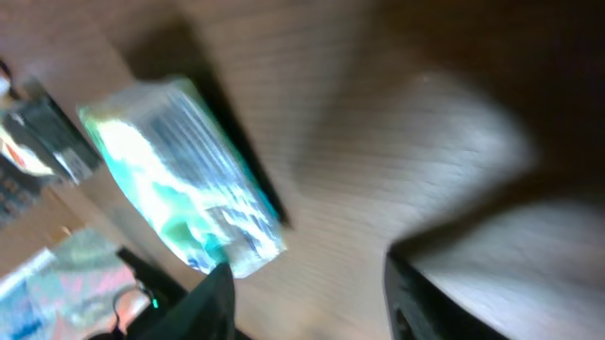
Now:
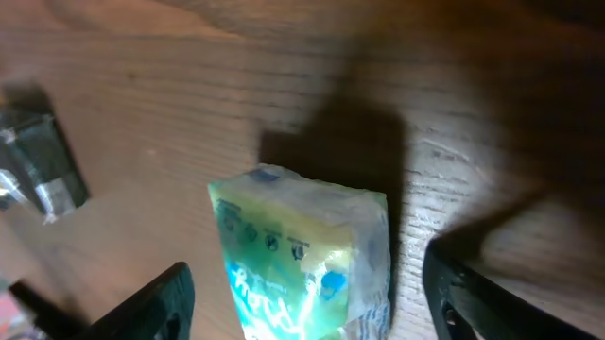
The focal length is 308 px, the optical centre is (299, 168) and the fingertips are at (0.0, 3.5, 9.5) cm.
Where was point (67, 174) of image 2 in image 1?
[76, 144]
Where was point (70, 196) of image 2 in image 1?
[83, 161]
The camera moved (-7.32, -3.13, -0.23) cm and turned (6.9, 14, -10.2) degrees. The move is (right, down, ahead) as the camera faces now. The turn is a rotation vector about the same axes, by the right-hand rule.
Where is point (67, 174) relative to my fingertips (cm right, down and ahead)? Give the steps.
In image 1: (76, 144)
Lens distortion: small
Without the rotation = (76, 144) rotated by (-6.9, -14, 10.2) degrees = (-55, 124)
Disparity in x = -55 - 67 = -122 px
Pixels from centre = -55 - 299 = -354 px
Depth = (focal length · move right - pixels from centre · move ahead) / disparity = (308 · (-7.32) - (-354) · (-0.23)) / (-122) = (-2254.56 - 81.42) / (-122) = -2335.98 / (-122) = 19.1 cm
Right of the camera ≈ -14.6 cm
Down from the camera ≈ 0.3 cm
From the fingertips = (right, down, depth) - fingertips = (-14.6, 0.3, 19.1) - (0.0, 3.5, 9.5) = (-14.6, -3.2, 9.6) cm
If I closed now, would that point be between the fingertips? no
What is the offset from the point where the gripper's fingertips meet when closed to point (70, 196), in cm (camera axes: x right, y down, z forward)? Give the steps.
In image 1: (83, 161)
Lens distortion: small
Without the rotation = (83, 161) rotated by (-6.9, -14, 10.2) degrees = (-51, 146)
Disparity in x = -51 - 70 = -121 px
Pixels from centre = -51 - 299 = -350 px
Depth = (focal length · move right - pixels from centre · move ahead) / disparity = (308 · (-7.32) - (-350) · (-0.23)) / (-121) = (-2254.56 - 80.5) / (-121) = -2335.06 / (-121) = 19.3 cm
Right of the camera ≈ -14.6 cm
Down from the camera ≈ 1.8 cm
From the fingertips = (right, down, depth) - fingertips = (-14.6, 1.8, 19.3) - (0.0, 3.5, 9.5) = (-14.6, -1.7, 9.8) cm
If I closed now, would that point be between the fingertips? no
